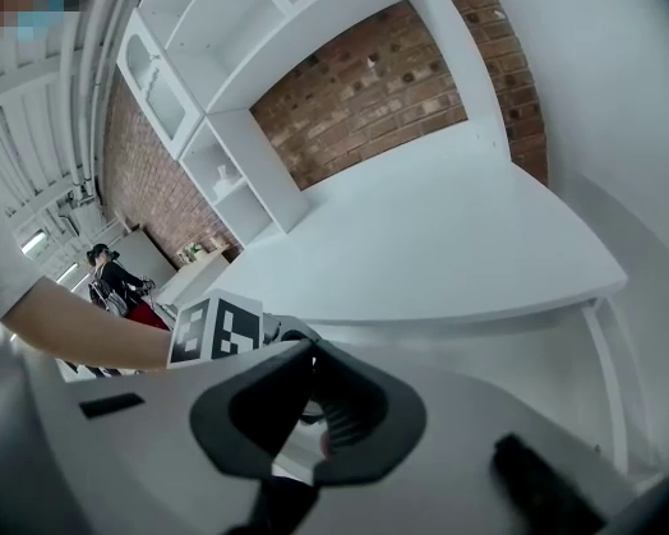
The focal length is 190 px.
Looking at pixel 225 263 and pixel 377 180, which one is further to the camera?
pixel 225 263

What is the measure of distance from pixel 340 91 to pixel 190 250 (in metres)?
1.715

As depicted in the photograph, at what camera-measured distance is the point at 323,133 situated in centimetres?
68.5

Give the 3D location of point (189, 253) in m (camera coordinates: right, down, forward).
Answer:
(-1.481, -0.109, 1.655)

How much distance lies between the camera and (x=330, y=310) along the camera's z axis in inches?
12.43

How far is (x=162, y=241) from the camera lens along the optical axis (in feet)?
6.005

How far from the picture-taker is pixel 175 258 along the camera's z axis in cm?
198.2

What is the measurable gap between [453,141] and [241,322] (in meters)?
0.733

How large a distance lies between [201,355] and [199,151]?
92.4 centimetres

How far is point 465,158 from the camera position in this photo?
1.482ft

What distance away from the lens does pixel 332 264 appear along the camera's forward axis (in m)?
0.412

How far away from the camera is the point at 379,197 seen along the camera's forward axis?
1.802ft

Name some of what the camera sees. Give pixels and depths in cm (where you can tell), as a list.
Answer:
- person (105, 275)
- brick wall (363, 84): 51.7 cm
- tabletop (438, 240): 30.5 cm

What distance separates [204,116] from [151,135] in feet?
3.721

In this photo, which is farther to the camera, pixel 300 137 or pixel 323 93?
pixel 300 137

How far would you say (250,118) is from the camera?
593mm

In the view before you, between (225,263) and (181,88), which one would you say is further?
(225,263)

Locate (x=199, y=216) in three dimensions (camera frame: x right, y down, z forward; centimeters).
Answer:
(-107.6, -38.9, 128.3)
